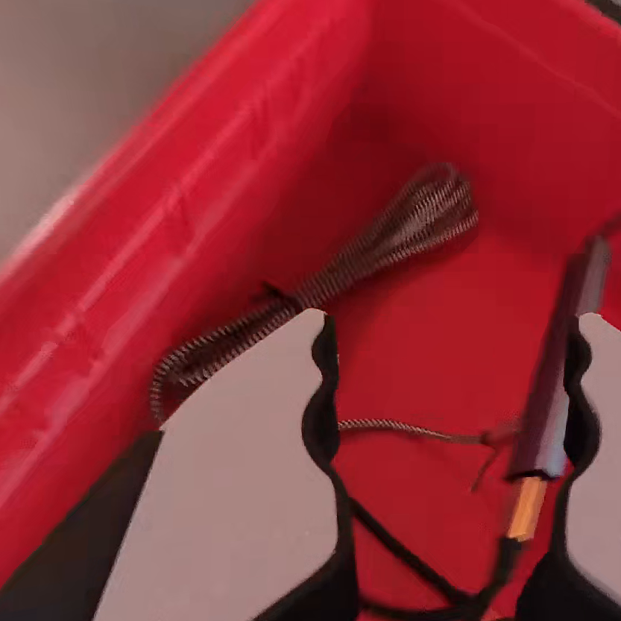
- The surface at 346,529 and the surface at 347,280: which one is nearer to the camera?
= surface at 346,529
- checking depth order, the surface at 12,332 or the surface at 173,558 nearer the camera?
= surface at 173,558
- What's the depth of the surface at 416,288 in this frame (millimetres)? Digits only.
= 276
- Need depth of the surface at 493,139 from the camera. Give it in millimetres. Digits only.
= 274
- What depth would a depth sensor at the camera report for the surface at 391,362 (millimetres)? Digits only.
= 259
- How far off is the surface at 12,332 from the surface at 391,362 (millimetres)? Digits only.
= 148
